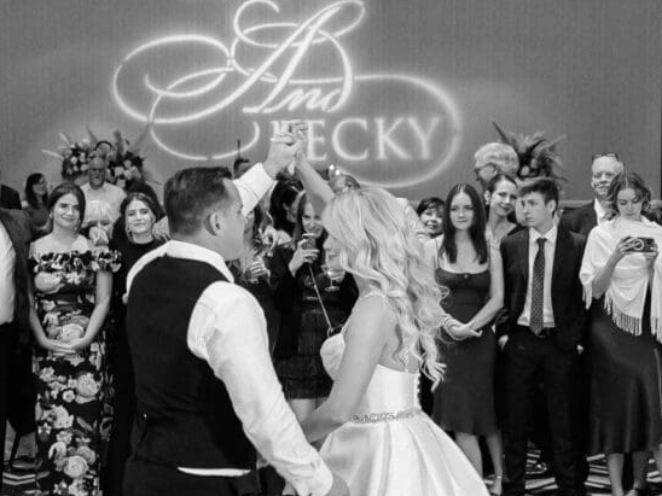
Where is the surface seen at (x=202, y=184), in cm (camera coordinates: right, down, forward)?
(-29, -14, 301)

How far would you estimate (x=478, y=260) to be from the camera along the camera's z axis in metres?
6.41

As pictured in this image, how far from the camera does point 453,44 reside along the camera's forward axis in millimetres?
14395

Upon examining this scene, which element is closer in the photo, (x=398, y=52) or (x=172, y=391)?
(x=172, y=391)

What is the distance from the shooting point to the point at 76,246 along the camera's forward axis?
20.4 feet

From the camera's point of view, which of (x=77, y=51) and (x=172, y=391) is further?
(x=77, y=51)

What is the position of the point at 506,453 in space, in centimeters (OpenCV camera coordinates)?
(81, 95, 626)

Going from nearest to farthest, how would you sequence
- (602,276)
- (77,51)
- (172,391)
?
(172,391)
(602,276)
(77,51)

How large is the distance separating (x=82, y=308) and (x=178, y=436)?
11.2 feet

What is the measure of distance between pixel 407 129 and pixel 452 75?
735mm

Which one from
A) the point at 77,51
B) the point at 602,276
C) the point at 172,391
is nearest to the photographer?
the point at 172,391

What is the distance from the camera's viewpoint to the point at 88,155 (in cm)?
945

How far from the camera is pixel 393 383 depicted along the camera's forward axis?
3322mm

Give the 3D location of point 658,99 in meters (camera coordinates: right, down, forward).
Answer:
(3.45, -1.56, 14.50)

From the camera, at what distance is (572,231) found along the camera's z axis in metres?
7.22

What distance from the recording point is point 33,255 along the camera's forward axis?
20.5ft

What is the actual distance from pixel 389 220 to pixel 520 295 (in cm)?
305

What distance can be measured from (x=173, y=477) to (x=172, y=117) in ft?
37.7

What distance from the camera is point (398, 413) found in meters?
3.32

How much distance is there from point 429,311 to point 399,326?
0.33 ft

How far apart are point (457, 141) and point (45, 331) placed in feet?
28.4

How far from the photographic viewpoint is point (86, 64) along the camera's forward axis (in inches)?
556
